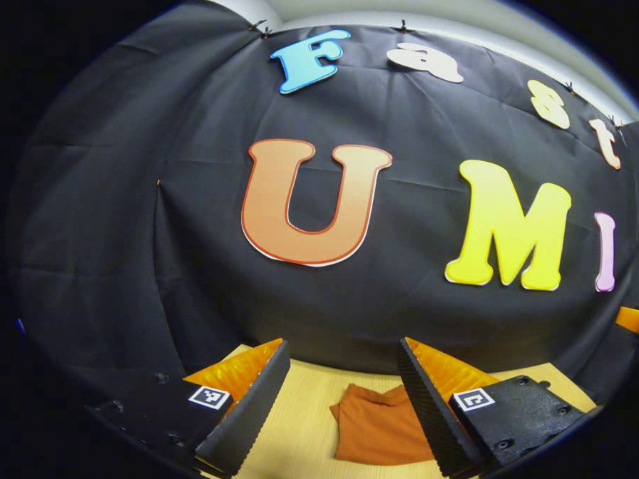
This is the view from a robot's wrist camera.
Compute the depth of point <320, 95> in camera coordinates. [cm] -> Point <320, 95> sits about 48.6 cm away.
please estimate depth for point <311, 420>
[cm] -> Approximately 34.6 cm.
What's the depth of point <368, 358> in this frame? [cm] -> Maybe 48.6 cm.
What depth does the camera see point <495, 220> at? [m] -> Estimated at 0.393 m.
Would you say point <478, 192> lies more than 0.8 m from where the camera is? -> Nope.
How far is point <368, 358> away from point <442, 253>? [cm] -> They're about 34.3 cm apart.
